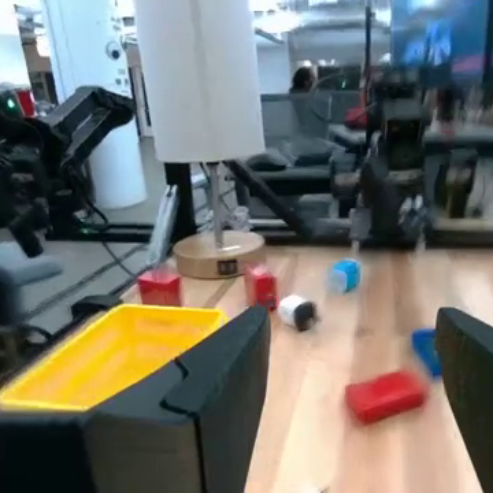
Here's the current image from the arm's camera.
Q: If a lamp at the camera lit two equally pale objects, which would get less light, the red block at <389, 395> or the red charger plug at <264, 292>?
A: The red charger plug
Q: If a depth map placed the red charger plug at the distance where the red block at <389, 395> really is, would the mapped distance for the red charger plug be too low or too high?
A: Too low
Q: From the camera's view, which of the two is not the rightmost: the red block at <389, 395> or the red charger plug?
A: The red charger plug
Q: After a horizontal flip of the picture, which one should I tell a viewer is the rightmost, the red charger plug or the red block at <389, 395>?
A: The red charger plug
